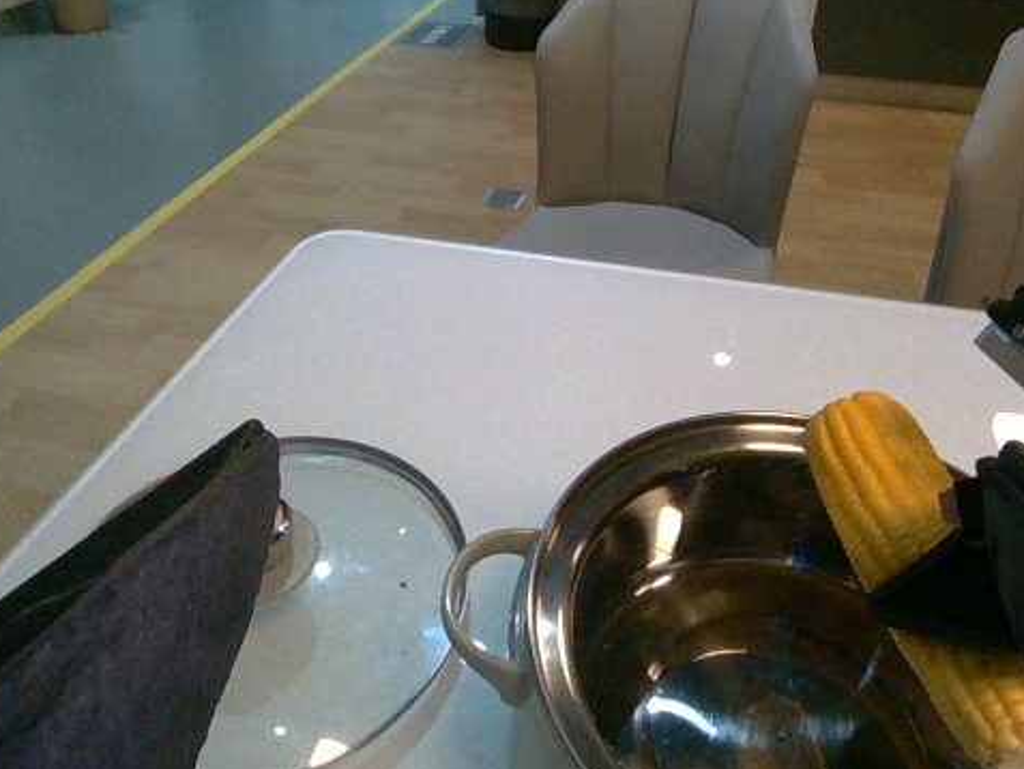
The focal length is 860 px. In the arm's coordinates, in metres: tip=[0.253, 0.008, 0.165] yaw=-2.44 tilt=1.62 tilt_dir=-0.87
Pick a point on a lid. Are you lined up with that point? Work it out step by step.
Lid: at (348, 600)
Going straight down, the gripper lands: below the image
Error right in the image ≈ -0.114 m
Error up in the image ≈ 0.271 m
Image right, in the arm's axes = (cos(yaw), sin(yaw)) = (cos(-2.44), sin(-2.44)) = (-0.764, -0.645)
Image up, in the arm's axes = (-sin(yaw), cos(yaw)) = (0.645, -0.764)
Move = error right × image right + error up × image up = -0.114 × (-0.764, -0.645) + 0.271 × (0.645, -0.764) = (0.262, -0.134) m
Goal = tip + move = (0.253, 0.008) + (0.262, -0.134) = (0.515, -0.126) m
Length of the move = √(0.262² + (-0.134)²) = 0.294 m
Lined up (within 0.02 m)? 0.294 ≥ 0.02, so no
